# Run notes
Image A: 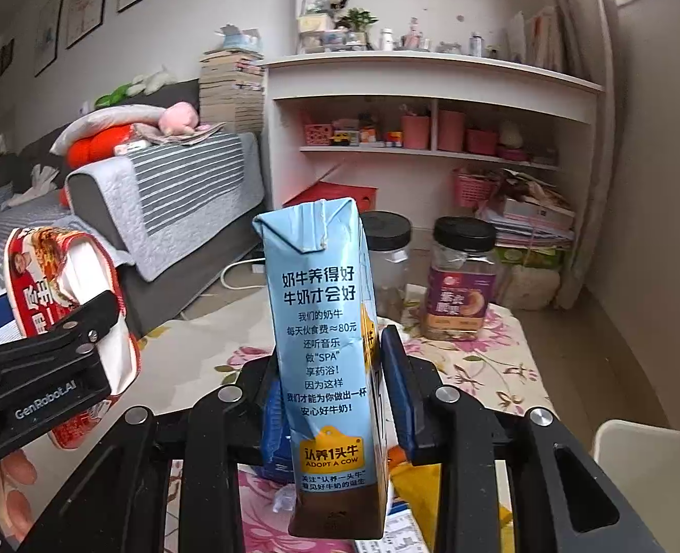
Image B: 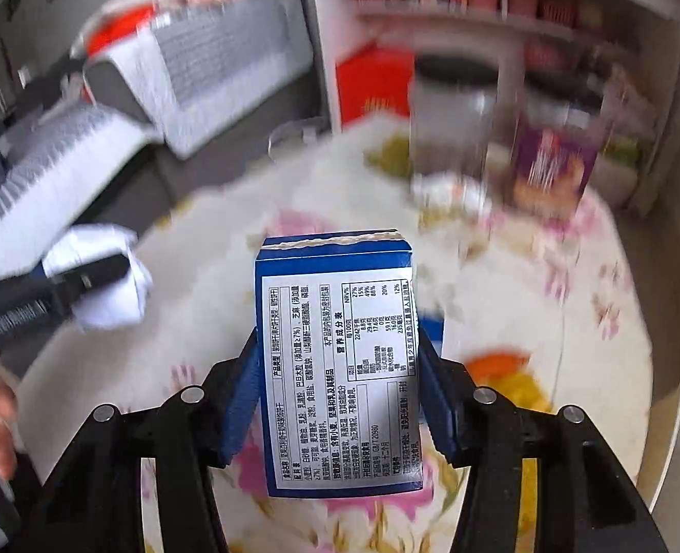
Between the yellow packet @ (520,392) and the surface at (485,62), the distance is 13 in.
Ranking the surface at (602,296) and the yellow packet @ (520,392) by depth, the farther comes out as the surface at (602,296).
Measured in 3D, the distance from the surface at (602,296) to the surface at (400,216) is 10 in.
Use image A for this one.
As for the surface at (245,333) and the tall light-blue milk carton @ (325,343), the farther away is the surface at (245,333).
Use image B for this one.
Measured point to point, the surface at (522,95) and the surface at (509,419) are 13 in apart.
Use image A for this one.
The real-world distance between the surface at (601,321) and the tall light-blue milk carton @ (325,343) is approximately 42 in.
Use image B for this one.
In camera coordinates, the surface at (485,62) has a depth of 10 in.
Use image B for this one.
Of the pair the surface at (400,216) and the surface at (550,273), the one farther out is the surface at (400,216).
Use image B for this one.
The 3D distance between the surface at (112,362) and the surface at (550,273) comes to 18 in.
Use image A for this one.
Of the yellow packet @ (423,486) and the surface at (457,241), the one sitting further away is the surface at (457,241).
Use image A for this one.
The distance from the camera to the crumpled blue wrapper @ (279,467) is 10 in.
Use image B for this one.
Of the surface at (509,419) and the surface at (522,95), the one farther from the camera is the surface at (522,95).
